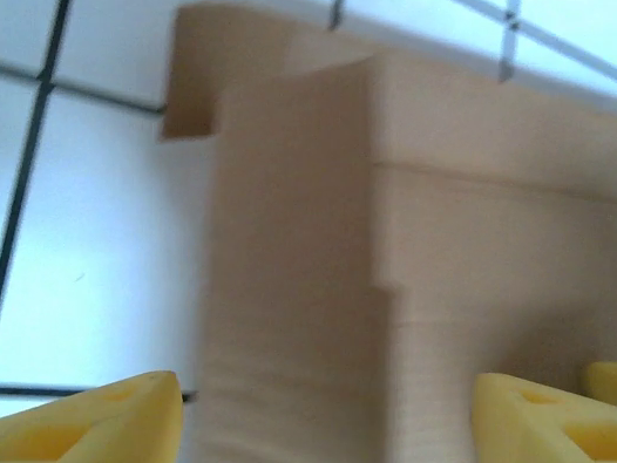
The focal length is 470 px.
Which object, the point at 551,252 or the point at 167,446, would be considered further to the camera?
the point at 551,252

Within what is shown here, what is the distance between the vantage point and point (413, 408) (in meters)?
0.21

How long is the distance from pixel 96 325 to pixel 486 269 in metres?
0.17

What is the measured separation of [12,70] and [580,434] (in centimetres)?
18.1

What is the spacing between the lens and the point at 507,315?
0.23 m

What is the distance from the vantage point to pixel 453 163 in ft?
0.73

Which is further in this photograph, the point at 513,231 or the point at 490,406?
the point at 513,231

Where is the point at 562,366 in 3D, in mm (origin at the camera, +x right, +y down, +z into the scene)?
(137, 73, 247)

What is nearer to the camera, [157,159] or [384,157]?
[157,159]

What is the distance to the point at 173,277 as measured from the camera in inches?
6.65

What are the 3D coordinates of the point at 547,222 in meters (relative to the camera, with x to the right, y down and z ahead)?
(0.129, -0.005, 0.246)

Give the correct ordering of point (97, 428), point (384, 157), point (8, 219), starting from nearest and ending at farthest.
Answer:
point (97, 428)
point (8, 219)
point (384, 157)

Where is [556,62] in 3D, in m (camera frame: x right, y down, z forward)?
(0.139, -0.095, 0.255)

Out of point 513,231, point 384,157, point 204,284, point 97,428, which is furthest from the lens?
point 513,231

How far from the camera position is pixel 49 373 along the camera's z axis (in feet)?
0.50

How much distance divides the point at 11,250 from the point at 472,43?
8.66 inches

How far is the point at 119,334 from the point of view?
16.1 cm

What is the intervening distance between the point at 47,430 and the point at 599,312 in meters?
0.28

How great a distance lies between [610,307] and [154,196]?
0.845ft

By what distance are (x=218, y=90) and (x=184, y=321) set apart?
3.38 inches

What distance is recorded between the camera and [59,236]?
155mm

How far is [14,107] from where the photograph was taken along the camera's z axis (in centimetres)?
15.1

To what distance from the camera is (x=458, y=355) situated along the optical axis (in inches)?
8.61
